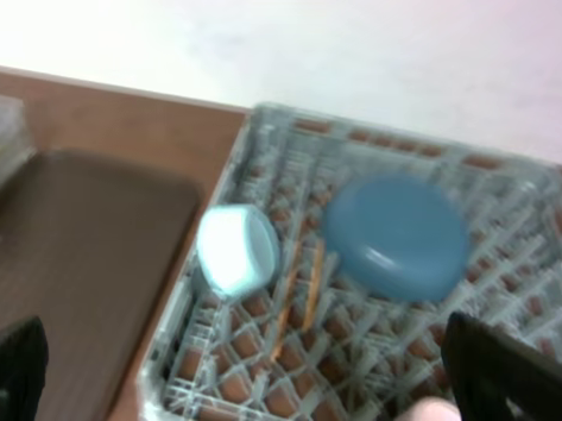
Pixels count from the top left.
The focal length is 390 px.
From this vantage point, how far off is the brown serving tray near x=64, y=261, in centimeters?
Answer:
53.9
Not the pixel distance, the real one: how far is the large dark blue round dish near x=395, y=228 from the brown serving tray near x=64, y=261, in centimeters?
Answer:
44.8
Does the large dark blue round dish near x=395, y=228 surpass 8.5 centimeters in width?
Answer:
yep
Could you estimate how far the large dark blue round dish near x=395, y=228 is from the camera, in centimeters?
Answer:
48.4
